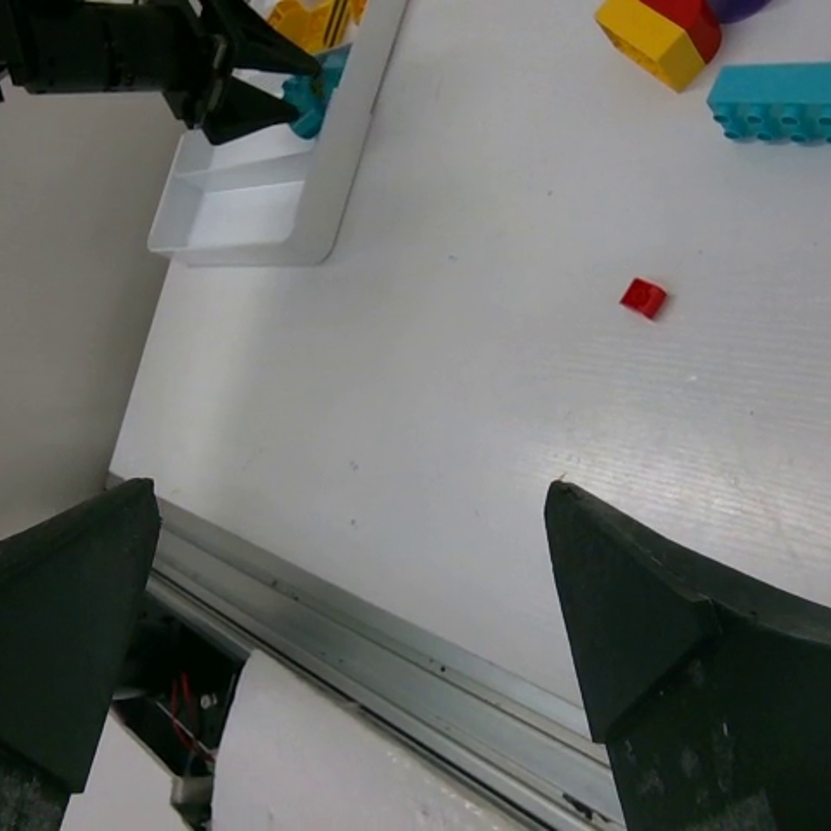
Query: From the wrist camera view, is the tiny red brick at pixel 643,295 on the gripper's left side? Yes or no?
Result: No.
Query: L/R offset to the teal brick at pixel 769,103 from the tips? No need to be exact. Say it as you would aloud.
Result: Right by eighteen centimetres.
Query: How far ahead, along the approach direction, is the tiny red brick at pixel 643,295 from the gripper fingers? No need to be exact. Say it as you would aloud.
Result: Nineteen centimetres.
